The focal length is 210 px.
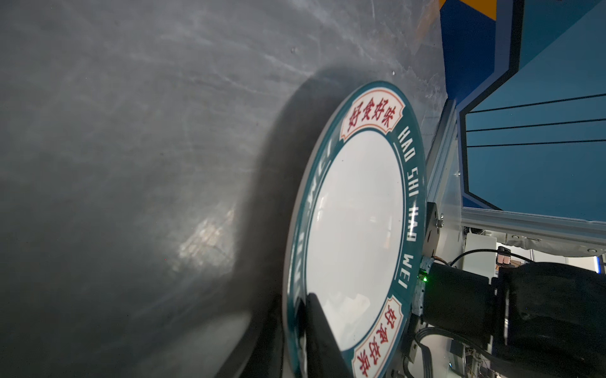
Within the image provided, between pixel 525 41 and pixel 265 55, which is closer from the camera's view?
pixel 265 55

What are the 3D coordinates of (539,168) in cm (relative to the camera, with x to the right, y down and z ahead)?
(44.1, -2.8, 38.3)

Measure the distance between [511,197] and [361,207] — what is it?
517 millimetres

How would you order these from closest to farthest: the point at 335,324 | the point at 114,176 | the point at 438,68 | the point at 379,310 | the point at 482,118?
the point at 114,176, the point at 335,324, the point at 379,310, the point at 438,68, the point at 482,118

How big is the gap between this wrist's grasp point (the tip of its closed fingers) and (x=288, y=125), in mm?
76

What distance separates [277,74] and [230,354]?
106mm

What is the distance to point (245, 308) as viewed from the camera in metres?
0.09

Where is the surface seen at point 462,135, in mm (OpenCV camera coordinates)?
(326, -91, 414)

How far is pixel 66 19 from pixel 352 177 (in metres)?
0.12

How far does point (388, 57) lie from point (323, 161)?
0.13 meters

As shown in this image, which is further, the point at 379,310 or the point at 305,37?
the point at 379,310

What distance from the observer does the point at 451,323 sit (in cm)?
20.4

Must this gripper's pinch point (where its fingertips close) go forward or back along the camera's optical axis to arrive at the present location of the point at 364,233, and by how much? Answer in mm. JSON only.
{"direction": "forward", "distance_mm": 49}

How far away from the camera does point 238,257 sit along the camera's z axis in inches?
3.20

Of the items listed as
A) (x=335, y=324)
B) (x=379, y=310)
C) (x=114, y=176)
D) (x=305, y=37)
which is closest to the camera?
(x=114, y=176)

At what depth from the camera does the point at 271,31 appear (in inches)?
3.36

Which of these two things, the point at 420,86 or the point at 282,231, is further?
the point at 420,86

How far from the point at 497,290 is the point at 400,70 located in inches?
8.34

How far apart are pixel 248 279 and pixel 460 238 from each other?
0.64 m

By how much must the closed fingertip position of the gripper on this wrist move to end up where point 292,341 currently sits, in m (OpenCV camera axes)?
(0.000, 0.001, -0.019)

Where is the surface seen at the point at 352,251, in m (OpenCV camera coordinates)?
(0.036, 0.039, 0.134)

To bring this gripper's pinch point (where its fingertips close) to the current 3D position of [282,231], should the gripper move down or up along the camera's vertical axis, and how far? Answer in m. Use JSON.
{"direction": "up", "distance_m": 0.031}

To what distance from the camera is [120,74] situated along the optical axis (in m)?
0.05

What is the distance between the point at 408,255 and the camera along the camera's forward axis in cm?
19.7

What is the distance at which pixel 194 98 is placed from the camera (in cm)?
6.6

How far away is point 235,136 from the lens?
0.08 metres

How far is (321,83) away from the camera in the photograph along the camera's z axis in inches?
4.31
